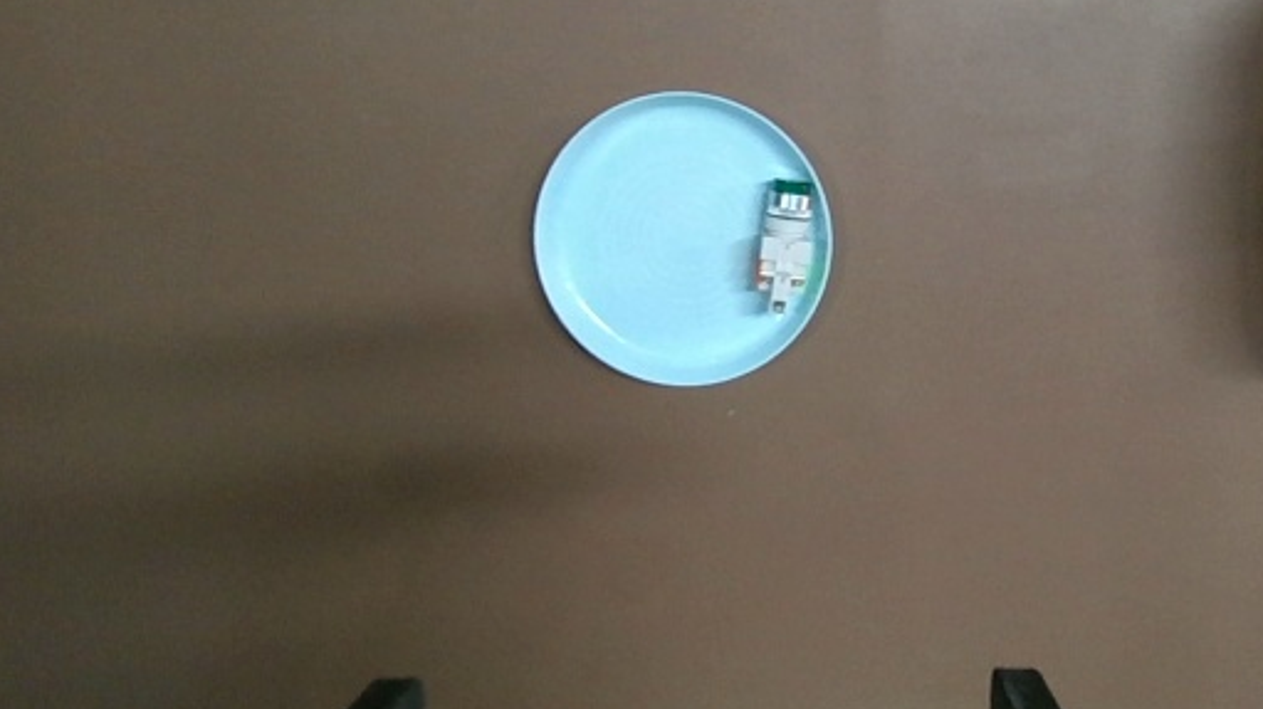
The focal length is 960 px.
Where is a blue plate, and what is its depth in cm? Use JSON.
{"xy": [653, 193], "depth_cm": 60.3}
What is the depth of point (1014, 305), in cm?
62.5
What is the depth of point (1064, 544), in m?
0.666
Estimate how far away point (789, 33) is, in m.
0.582
